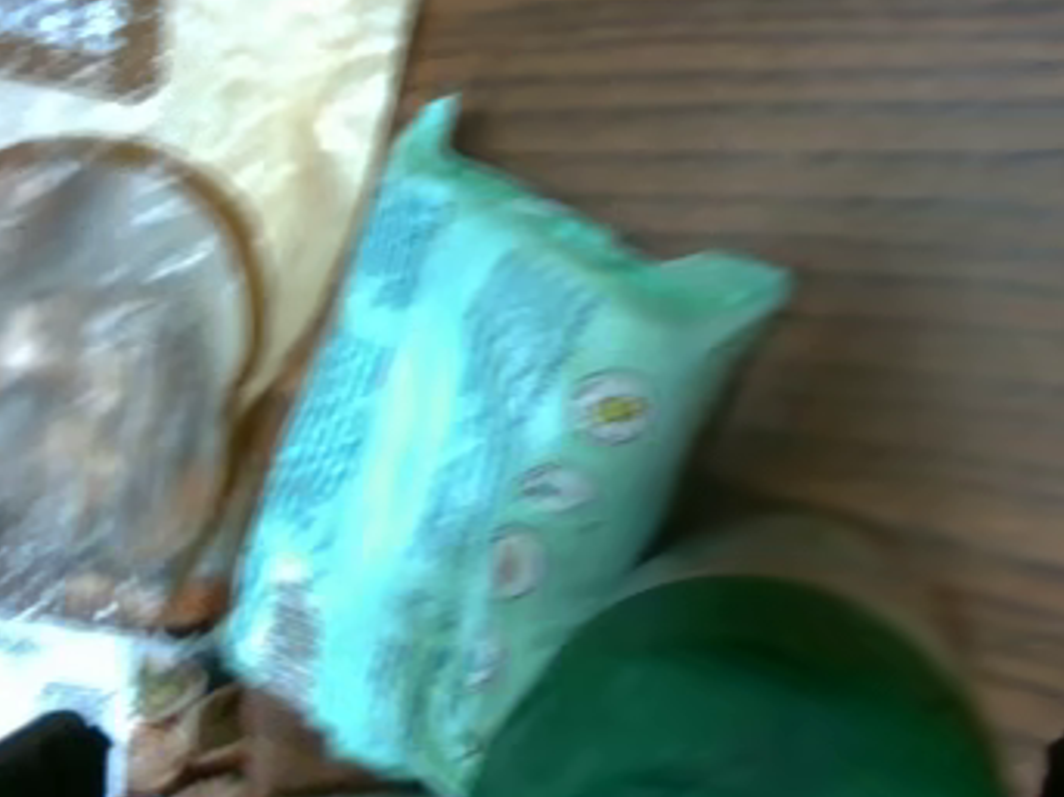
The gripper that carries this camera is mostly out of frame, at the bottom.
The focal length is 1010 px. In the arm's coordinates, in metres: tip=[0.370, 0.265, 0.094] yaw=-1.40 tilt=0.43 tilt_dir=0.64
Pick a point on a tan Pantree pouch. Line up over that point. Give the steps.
Tan Pantree pouch: at (48, 51)
Going straight down, the gripper lands at: (711, 561)
Gap right in the image ≈ -0.126 m
Gap up in the image ≈ 0.097 m
Image right, in the arm's axes = (cos(yaw), sin(yaw)) = (cos(-1.40), sin(-1.40)) = (0.170, -0.985)
Image up, in the arm's axes = (-sin(yaw), cos(yaw)) = (0.985, 0.170)
Move = gap right × image right + gap up × image up = -0.126 × (0.170, -0.985) + 0.097 × (0.985, 0.170) = (0.074, 0.141) m
New position = tip + move = (0.370, 0.265) + (0.074, 0.141) = (0.444, 0.406) m
Length of the move = √(0.074² + 0.141²) = 0.159 m
Lined up already (within 0.02 m)? 0.159 ≥ 0.02, so no
